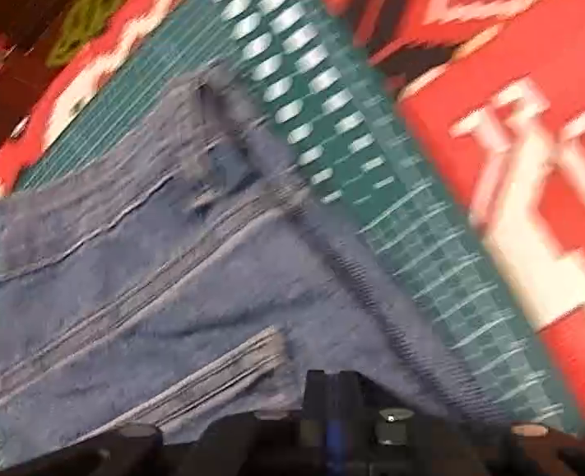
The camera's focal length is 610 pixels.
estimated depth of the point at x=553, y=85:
17.2cm
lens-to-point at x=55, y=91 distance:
39.1cm
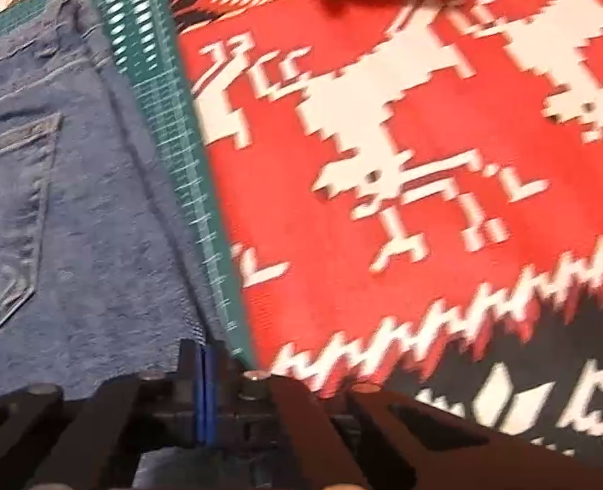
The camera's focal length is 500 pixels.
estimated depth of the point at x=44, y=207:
21.0cm
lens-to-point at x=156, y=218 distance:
19.8cm
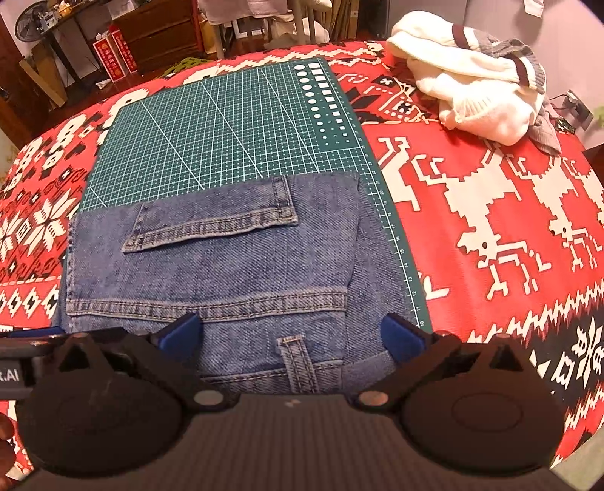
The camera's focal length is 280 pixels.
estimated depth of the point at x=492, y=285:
16.1cm
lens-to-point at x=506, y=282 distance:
16.0cm
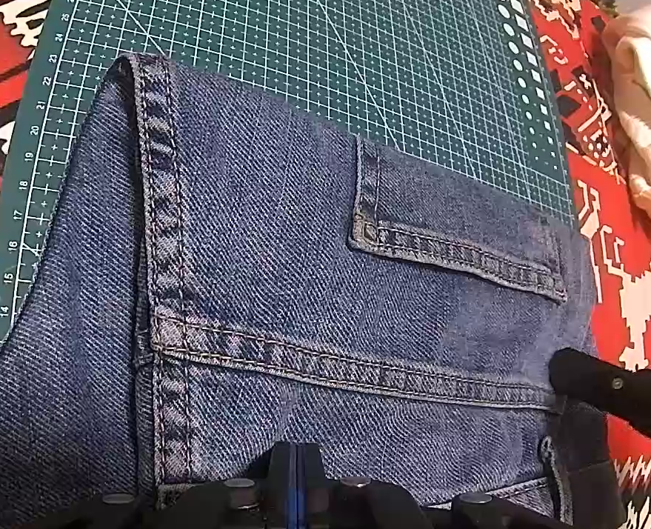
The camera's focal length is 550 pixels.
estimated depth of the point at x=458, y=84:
28.6cm
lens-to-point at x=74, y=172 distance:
15.2cm
